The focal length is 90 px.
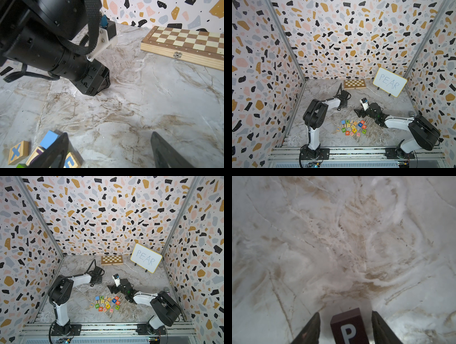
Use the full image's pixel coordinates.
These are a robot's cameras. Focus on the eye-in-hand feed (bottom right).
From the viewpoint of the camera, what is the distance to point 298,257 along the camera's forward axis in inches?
4.20

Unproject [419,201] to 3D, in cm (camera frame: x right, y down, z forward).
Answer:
(8.0, -5.8, 9.9)

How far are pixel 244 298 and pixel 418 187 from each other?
0.733ft

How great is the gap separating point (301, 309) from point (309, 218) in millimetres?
95

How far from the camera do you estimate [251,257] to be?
0.367 feet

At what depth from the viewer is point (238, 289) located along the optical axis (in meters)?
0.111

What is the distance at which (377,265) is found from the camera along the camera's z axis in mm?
98

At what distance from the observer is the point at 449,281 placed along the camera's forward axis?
0.300 feet

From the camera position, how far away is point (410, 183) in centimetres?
10.1

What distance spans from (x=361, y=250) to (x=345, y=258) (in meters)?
0.019

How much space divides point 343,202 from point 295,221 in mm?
57

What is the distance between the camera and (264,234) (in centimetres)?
11.2

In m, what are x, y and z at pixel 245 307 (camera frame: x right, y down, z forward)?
(-0.112, 0.051, 0.109)

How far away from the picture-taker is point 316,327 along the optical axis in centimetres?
8.0
